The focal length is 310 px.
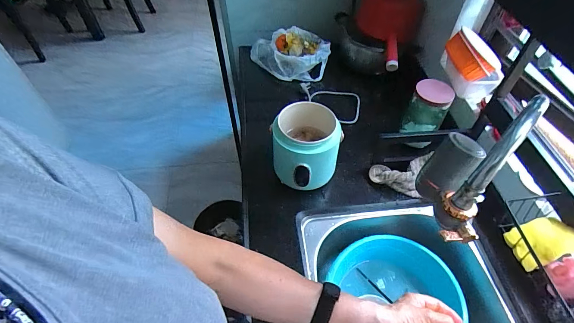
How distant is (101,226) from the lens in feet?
0.736

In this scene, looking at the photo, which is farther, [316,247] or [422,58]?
[422,58]

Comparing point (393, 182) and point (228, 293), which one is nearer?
point (228, 293)

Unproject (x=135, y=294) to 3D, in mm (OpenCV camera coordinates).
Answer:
(-98, 87, 211)

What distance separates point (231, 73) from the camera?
1.414m

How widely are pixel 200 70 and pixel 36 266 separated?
7.821 feet

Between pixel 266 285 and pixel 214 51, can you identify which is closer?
pixel 266 285

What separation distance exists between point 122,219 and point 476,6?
0.950m

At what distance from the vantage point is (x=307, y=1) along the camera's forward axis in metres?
1.282

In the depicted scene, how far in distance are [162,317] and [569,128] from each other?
2.998 feet

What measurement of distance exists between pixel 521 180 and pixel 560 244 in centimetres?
21.3

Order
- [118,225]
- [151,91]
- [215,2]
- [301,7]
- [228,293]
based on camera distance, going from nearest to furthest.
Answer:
[118,225], [228,293], [215,2], [301,7], [151,91]

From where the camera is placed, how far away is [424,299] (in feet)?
1.425

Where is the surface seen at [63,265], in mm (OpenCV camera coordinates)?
(-126, 60, 187)

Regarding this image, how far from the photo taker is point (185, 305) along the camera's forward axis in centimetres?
23.5

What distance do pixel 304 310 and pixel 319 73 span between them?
2.649ft

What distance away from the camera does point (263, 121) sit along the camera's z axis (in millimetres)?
1535

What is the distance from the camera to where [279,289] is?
378mm

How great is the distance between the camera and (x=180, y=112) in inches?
84.36

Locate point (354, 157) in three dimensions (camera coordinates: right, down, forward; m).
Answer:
(0.186, -0.010, 0.834)

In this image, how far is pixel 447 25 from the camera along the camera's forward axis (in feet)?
2.911

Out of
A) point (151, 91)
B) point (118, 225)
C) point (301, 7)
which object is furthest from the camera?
point (151, 91)

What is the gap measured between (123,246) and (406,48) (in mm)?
1026
